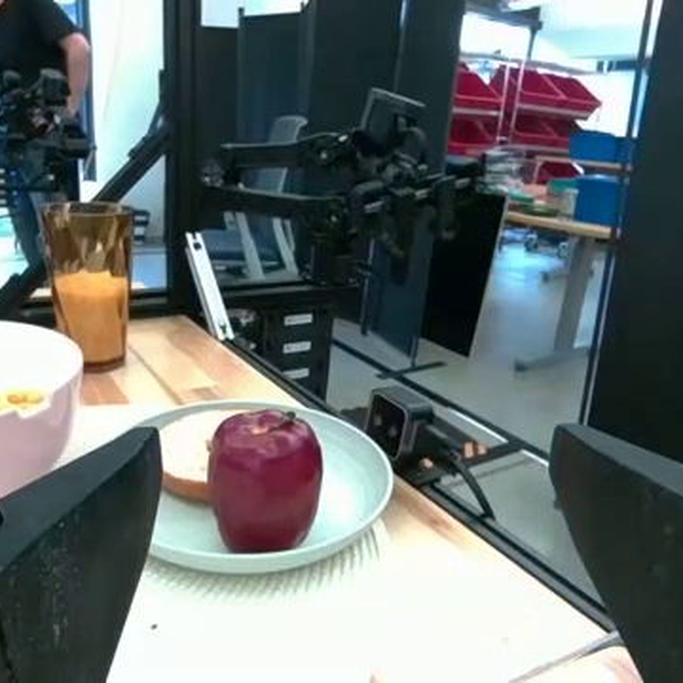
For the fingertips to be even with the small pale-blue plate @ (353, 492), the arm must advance 265 mm.
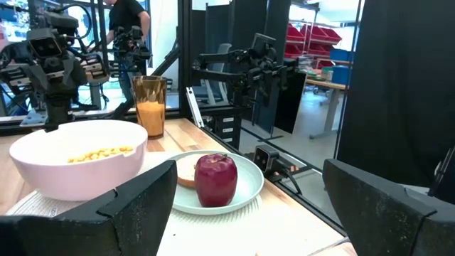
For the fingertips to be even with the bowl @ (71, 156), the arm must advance 278 mm.
